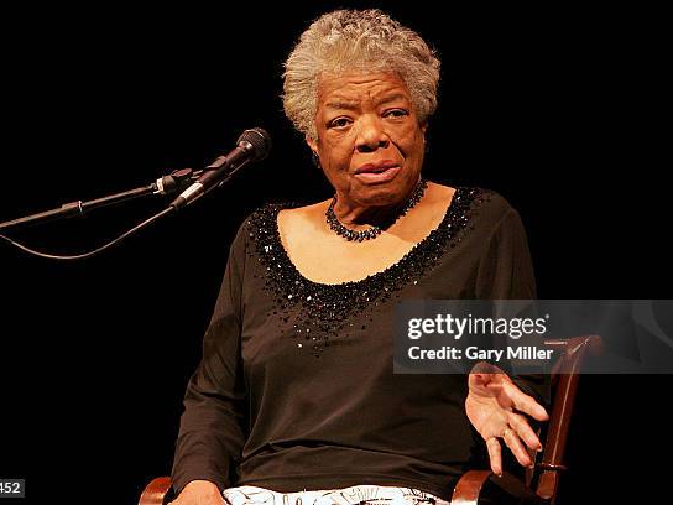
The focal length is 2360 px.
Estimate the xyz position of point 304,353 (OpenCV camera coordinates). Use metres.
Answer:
(-0.07, 0.22, 5.20)

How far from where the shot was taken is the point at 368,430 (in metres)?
4.96

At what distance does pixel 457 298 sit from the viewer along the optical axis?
5107 mm

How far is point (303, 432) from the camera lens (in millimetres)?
5093

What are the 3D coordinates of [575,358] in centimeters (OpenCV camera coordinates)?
(53, 23, 523)

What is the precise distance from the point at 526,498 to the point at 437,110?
1.22 m

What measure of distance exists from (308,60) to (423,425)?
951mm

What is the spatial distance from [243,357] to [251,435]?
0.21m

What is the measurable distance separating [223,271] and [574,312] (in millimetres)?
1470

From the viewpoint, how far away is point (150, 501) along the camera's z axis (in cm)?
492

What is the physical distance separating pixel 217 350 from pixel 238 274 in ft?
0.70

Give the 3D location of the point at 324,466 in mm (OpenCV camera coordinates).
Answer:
(-25, 448, 4945)

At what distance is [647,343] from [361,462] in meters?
0.88

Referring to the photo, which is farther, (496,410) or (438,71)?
(438,71)

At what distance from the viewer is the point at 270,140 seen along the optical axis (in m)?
4.94

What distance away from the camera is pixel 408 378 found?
500 cm

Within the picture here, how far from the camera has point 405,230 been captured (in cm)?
541

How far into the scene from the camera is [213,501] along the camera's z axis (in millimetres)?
5038

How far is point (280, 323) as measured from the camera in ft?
17.5

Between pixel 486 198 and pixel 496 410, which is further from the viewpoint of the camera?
pixel 486 198
